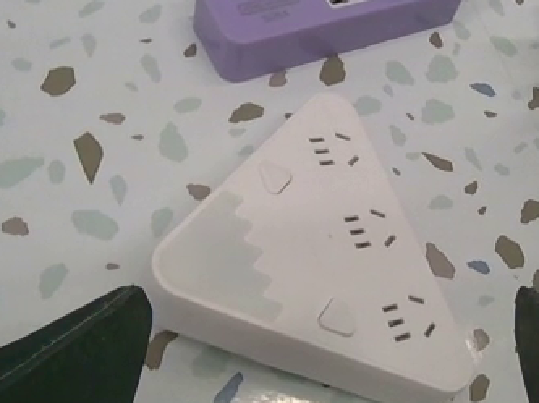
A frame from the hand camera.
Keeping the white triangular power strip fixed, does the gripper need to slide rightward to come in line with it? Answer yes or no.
No.
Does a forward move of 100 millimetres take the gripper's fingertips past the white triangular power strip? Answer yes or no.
Yes.
